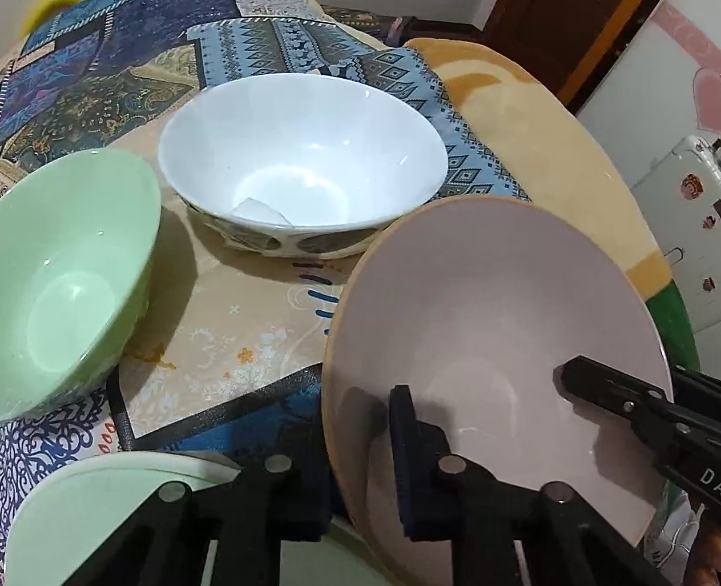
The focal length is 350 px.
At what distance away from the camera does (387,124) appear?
0.628 feet

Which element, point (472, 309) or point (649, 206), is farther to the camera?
point (649, 206)

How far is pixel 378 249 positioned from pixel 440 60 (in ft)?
0.747

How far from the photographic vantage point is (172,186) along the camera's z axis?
120mm

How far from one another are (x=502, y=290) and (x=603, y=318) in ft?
0.181

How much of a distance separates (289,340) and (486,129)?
0.202 metres

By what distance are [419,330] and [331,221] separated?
8.4cm

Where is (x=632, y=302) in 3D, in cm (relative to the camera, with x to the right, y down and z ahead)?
(12.9, 0.3, 13.0)

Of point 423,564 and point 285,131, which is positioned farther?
point 285,131

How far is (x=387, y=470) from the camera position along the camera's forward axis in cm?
9.8

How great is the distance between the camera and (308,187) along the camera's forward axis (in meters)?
0.199

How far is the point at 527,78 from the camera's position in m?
0.240

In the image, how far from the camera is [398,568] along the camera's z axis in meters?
0.069

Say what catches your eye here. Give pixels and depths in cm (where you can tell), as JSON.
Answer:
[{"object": "green bowl", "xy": [47, 294]}, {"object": "pale green plate", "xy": [99, 517]}, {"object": "white bowl", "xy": [304, 163], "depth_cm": 20.5}, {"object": "patchwork cloth", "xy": [230, 329], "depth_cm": 13.9}]

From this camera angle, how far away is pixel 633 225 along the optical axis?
0.688ft

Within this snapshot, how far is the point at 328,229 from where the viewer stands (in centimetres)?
12.5

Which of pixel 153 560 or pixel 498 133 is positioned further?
pixel 498 133

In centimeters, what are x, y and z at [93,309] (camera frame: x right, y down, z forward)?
(-13.5, 0.6, 14.0)
